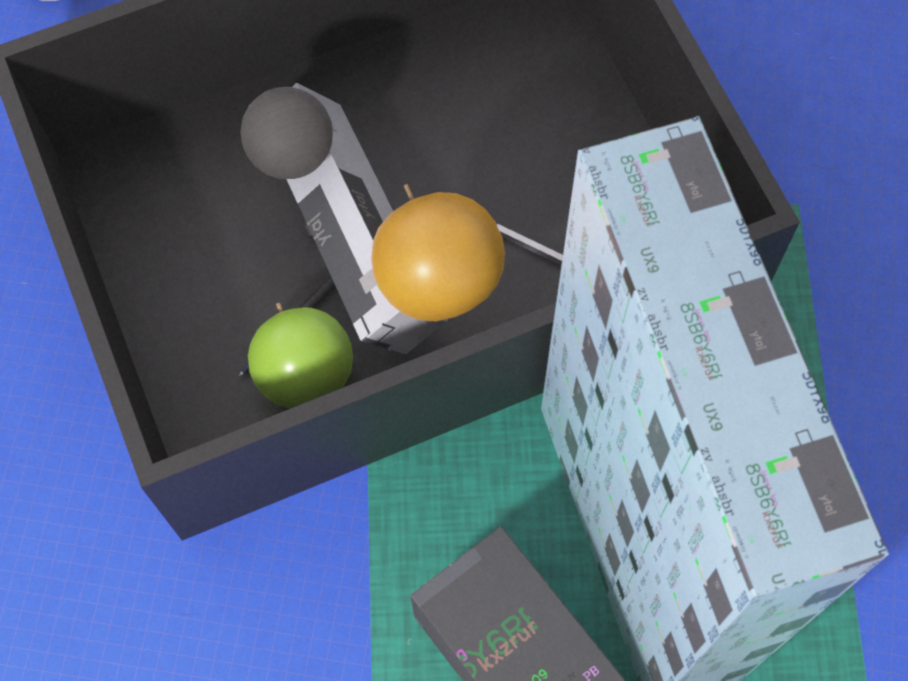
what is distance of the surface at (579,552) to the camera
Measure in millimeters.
It's about 884 millimetres away.
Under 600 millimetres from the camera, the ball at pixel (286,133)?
no
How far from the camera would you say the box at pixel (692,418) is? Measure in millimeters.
I'd estimate 562 millimetres.
